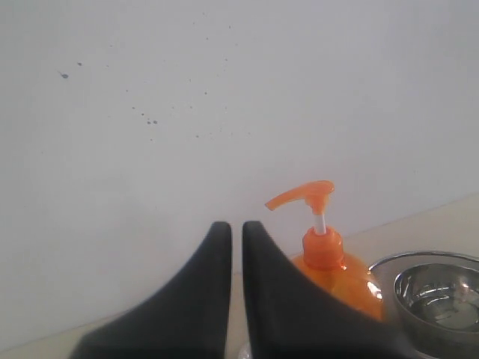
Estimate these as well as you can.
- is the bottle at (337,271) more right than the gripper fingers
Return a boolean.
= True
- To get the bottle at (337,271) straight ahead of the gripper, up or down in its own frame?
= down
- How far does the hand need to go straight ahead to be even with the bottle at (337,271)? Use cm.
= 18.6
